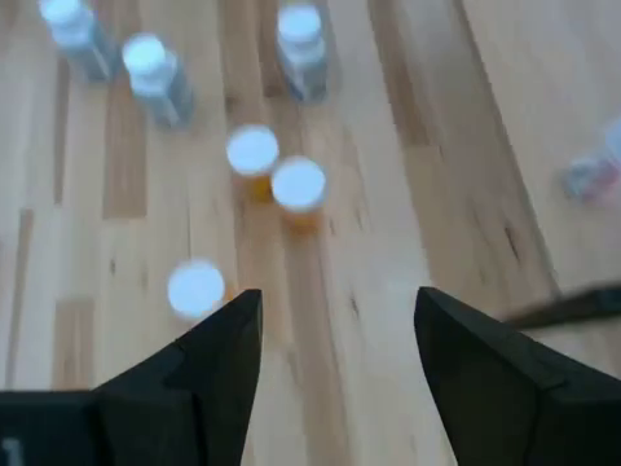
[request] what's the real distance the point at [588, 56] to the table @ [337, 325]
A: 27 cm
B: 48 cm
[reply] A
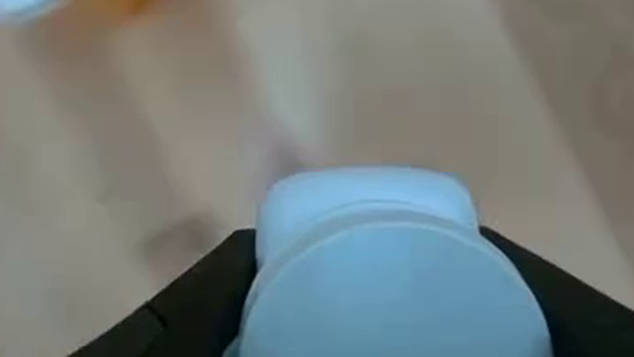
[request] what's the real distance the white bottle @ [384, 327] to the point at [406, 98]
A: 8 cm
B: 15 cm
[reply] B
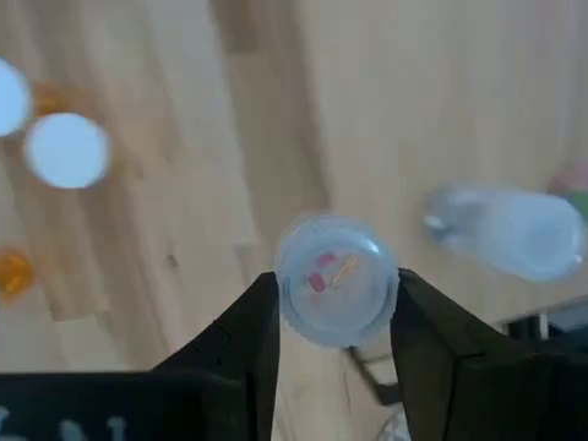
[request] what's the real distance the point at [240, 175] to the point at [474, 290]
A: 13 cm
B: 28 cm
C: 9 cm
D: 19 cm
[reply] D
